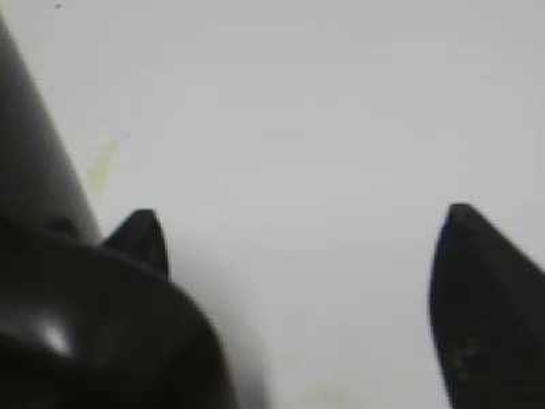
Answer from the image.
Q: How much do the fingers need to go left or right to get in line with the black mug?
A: left: 2.8 cm
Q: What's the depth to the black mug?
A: 6.3 cm
